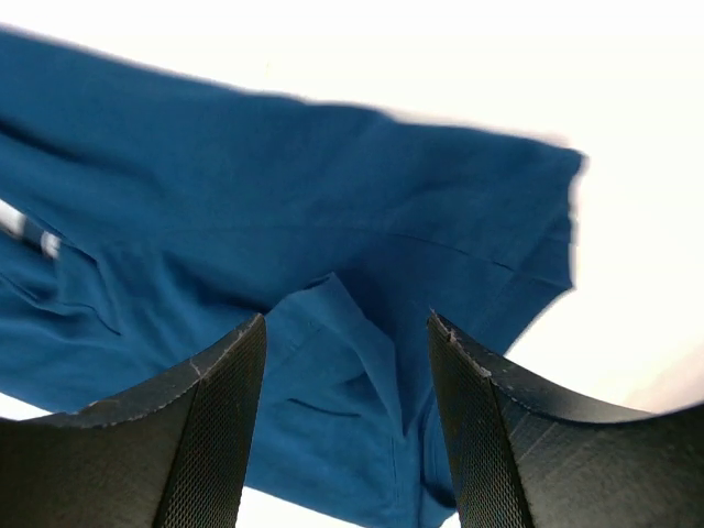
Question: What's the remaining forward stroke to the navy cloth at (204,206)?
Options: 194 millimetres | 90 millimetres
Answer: 90 millimetres

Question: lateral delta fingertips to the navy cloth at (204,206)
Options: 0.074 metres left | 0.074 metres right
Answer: 0.074 metres left

